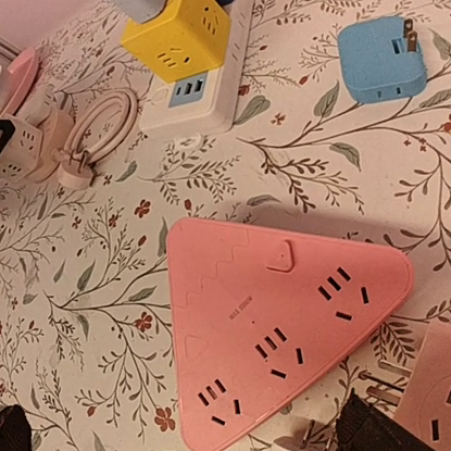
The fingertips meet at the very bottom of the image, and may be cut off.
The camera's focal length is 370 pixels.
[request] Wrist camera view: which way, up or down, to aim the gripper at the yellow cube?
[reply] up
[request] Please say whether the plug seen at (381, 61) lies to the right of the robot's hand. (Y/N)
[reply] Y
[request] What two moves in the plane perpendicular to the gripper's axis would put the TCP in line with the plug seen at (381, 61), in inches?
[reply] 5.0 inches to the right, 4.2 inches up
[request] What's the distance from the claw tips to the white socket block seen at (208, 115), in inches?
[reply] 8.6 inches
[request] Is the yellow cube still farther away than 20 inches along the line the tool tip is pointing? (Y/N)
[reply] N
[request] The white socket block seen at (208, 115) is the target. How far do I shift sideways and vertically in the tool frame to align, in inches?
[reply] 0.8 inches to the right, 2.3 inches up
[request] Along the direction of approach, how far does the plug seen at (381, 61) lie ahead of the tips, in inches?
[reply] 6.3 inches
